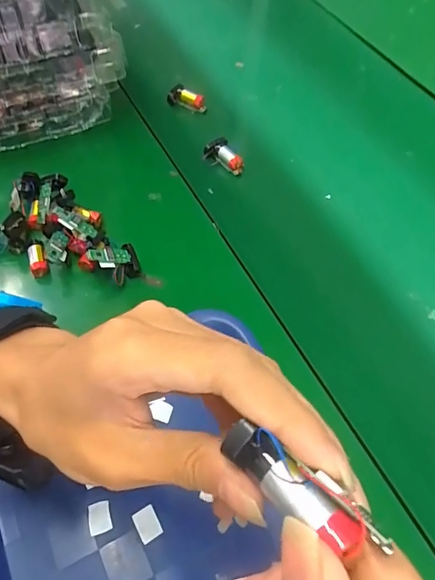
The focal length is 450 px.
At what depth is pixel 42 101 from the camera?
1.574 feet

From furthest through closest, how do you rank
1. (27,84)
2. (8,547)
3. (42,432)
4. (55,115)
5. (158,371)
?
(55,115), (27,84), (8,547), (42,432), (158,371)

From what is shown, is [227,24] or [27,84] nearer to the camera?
[27,84]

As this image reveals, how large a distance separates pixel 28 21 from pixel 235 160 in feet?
0.826

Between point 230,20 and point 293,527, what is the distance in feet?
2.859

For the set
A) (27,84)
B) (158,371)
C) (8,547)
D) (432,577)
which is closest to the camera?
(158,371)

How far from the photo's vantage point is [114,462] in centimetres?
16.6

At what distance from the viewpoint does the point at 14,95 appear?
0.457m

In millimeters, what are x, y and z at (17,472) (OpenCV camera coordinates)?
(-102, 93, 230)

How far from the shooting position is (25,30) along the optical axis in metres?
0.410

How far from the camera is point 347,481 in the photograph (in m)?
0.136

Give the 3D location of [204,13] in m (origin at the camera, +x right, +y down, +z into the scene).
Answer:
(-0.025, -0.514, 0.802)

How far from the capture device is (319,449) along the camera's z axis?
135 mm

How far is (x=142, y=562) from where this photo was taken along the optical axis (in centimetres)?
30.9

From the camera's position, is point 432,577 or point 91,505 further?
point 432,577

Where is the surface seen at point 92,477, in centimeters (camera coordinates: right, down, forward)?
(-4.8, 7.1, 17.3)

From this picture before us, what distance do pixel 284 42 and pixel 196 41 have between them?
0.162m

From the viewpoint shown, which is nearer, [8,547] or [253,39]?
[8,547]

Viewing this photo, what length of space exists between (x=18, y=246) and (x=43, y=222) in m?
0.034

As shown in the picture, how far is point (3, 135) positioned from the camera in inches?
19.03

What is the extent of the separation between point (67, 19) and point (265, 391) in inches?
17.40

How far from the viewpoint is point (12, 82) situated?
0.442 metres

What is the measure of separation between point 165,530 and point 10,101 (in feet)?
1.423
